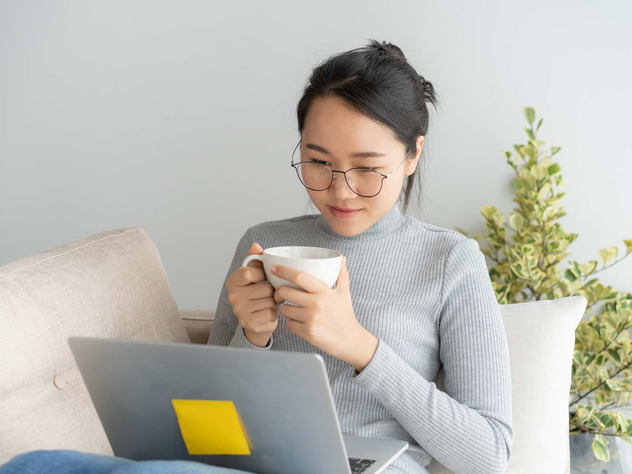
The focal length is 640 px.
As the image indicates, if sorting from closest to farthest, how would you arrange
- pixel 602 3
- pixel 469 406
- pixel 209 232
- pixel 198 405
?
pixel 198 405
pixel 469 406
pixel 602 3
pixel 209 232

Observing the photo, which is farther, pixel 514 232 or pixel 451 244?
pixel 514 232

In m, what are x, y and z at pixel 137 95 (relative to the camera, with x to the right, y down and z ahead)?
(-0.65, -0.52, 2.32)

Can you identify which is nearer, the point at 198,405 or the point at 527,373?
the point at 198,405

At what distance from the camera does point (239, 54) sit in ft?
7.13

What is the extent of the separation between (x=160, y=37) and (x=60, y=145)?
60 centimetres

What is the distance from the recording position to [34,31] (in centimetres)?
241

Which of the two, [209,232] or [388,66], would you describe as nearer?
[388,66]

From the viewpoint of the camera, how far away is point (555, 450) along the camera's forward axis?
1.24 m

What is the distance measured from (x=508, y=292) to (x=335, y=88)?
997 millimetres

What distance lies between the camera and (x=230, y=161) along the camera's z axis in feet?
7.34

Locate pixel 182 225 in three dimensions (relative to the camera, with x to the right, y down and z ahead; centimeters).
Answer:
(-49, -4, 235)

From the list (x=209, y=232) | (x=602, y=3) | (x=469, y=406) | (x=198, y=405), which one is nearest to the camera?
(x=198, y=405)

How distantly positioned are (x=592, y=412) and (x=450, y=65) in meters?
1.09

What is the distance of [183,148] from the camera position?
229cm

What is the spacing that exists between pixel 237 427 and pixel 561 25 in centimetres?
161

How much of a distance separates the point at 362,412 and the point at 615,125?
1239mm

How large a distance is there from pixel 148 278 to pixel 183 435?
693 millimetres

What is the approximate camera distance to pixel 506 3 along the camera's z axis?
189 centimetres

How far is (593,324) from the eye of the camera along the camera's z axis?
188cm

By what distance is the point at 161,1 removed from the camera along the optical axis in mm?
2228

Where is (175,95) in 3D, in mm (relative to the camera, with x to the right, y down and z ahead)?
(-501, -508, 2269)

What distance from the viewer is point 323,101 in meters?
1.19
